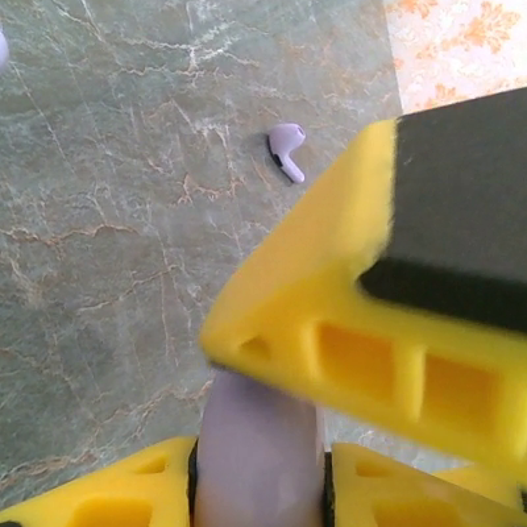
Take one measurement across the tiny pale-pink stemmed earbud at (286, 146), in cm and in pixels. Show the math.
Real span ~ 2.4 cm
Edge pixels: (286, 124), (286, 174)
Apparent span = 174 - 124 = 50 px
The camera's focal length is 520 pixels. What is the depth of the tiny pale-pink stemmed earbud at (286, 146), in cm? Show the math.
Distance from the camera = focal length * real span / apparent span = 520 * 2.4 / 50 = 25.0 cm
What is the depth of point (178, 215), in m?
0.18
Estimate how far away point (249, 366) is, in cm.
7.1
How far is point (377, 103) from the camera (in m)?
0.44
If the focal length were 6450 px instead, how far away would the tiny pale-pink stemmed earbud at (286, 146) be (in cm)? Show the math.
Distance from the camera = focal length * real span / apparent span = 6450 * 2.4 / 50 = 309.6 cm
